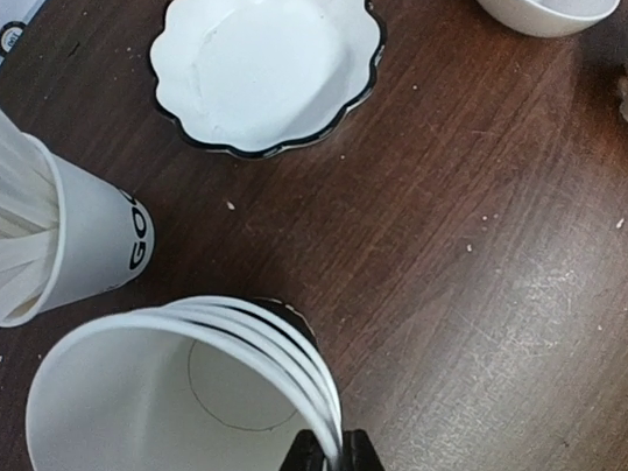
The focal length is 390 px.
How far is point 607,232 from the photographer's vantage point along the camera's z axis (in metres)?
0.224

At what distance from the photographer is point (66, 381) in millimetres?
90

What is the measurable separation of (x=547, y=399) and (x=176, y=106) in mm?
307

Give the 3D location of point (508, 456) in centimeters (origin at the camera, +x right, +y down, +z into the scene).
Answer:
(13.5, 15.4, 22.1)

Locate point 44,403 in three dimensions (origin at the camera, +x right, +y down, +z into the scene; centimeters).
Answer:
(-7.6, 4.6, 8.5)

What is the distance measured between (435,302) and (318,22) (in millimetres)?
197

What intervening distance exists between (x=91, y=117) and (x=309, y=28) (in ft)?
0.565

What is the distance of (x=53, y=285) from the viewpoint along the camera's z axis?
5.39 inches

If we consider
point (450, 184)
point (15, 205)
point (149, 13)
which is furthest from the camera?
point (149, 13)

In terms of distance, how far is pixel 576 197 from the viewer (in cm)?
22.8

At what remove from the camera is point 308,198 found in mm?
240

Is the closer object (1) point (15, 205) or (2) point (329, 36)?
(1) point (15, 205)

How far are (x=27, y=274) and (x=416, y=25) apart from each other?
27.9 centimetres

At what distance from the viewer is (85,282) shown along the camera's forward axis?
0.169 m

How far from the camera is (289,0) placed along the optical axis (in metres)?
0.234

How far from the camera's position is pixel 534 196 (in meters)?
0.230

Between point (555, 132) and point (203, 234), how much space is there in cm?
24.9

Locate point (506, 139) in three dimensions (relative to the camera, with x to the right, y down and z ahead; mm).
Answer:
(127, -64, 233)

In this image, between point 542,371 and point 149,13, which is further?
point 149,13

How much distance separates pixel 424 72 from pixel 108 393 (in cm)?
24.9

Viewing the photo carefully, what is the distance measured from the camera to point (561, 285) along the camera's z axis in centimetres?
22.5

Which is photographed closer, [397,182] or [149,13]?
[397,182]

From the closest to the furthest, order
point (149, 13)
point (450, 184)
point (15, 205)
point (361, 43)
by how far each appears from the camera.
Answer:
point (15, 205), point (361, 43), point (450, 184), point (149, 13)
